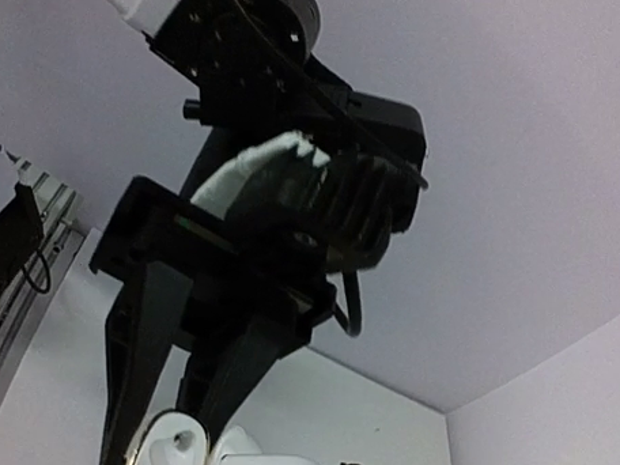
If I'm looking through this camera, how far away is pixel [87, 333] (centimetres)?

approx. 47.3 centimetres

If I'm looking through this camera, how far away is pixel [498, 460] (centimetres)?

approx. 69.7 centimetres

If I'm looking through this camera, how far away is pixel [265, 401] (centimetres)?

approx. 58.2 centimetres

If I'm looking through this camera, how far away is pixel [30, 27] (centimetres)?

approx. 40.6 centimetres

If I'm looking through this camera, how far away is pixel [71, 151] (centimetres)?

approx. 50.4 centimetres

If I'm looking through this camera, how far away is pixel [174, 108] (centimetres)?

approx. 47.1 centimetres

